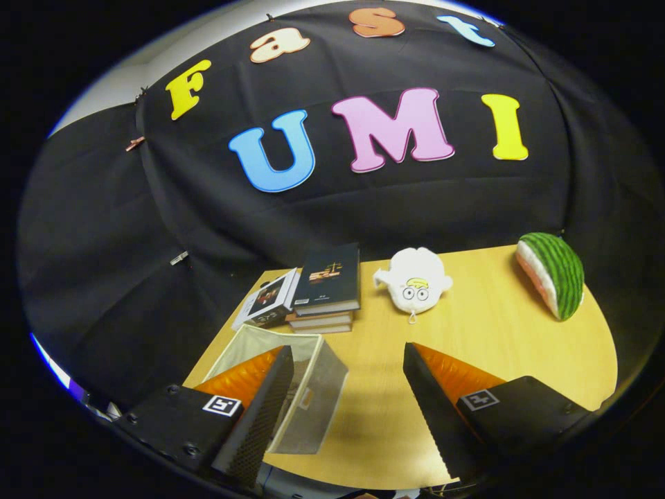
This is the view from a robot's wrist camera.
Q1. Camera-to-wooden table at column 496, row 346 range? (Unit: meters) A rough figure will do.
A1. 0.34 m

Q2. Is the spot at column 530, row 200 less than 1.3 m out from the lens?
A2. yes

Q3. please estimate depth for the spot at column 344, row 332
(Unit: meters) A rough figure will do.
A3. 0.55 m

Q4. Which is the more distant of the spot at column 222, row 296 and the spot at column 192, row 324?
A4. the spot at column 222, row 296

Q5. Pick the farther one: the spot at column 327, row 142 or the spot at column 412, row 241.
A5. the spot at column 412, row 241

